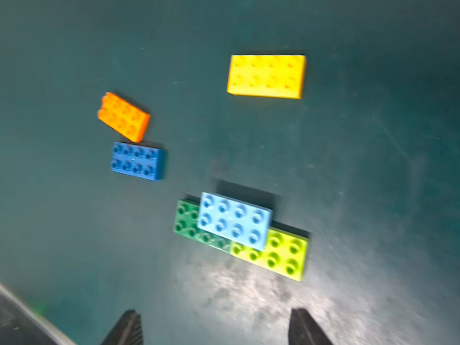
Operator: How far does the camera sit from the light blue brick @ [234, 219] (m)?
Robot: About 0.260 metres
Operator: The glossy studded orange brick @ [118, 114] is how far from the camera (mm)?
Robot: About 340 millimetres
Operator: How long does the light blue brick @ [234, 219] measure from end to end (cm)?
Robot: About 6.4 centimetres
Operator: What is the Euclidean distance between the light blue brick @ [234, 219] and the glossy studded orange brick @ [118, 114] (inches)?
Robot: About 7.0 inches
